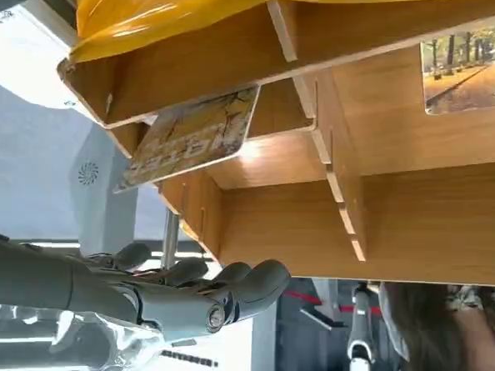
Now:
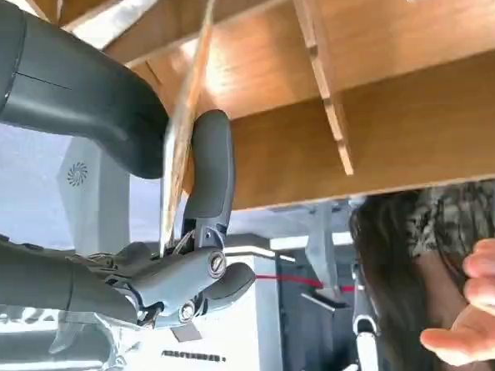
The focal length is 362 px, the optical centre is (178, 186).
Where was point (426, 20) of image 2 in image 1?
[447, 131]
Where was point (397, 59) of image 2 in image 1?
[415, 158]
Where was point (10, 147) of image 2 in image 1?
[25, 137]
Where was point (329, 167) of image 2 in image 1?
[343, 247]
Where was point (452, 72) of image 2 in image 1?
[469, 175]
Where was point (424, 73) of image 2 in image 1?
[441, 171]
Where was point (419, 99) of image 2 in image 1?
[434, 196]
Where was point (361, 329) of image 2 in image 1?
[355, 354]
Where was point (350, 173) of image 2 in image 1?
[362, 260]
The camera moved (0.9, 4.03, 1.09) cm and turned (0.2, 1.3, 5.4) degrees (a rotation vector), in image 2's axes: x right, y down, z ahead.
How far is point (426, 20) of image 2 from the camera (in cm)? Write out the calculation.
In image 1: (447, 131)
Lens distortion: small
With the camera's turn undone = (447, 131) rotated by (-0.2, -1.3, -5.4) degrees = (428, 109)
Parallax in y = 109 - 20 = 89 px
Pixels from centre = 109 - 186 = -77 px
Depth = (focal length * move down - pixels from centre * move ahead) / parallax = (362 * 4.03 - (-77) * 1.09) / 89 = (1458.86 - (-83.93)) / 89 = 1542.79 / 89 = 17.3 cm
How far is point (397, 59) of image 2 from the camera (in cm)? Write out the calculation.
In image 1: (415, 158)
Lens distortion: small
With the camera's turn undone = (415, 158) rotated by (-0.2, -1.3, -5.4) degrees = (400, 138)
Parallax in y = 138 - 59 = 79 px
Pixels from centre = 138 - 186 = -48 px
Depth = (focal length * move down - pixels from centre * move ahead) / parallax = (362 * 4.03 - (-48) * 1.09) / 79 = (1458.86 - (-52.32)) / 79 = 1511.18 / 79 = 19.1 cm
